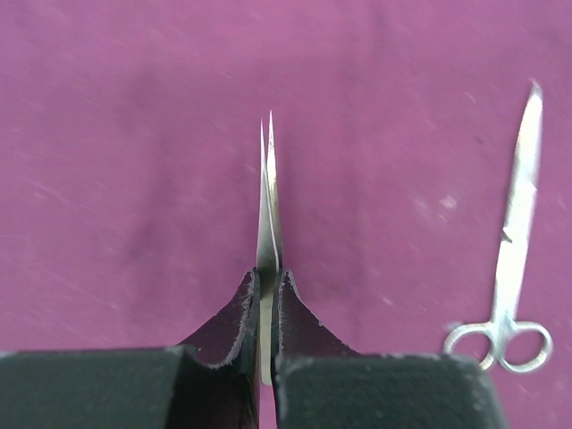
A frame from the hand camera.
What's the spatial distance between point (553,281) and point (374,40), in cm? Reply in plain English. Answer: Point (374,40) lies at a distance from point (553,281) of about 13.5 centimeters.
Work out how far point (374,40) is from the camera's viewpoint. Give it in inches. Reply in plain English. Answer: The range from the camera to point (374,40) is 5.2 inches.
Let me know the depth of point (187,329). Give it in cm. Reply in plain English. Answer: Measured from the camera, point (187,329) is 16.3 centimeters away.
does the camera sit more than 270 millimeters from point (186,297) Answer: No
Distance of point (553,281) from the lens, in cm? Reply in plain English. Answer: Relative to the camera, point (553,281) sits at a depth of 16.0 centimeters.
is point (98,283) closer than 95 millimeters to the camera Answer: No
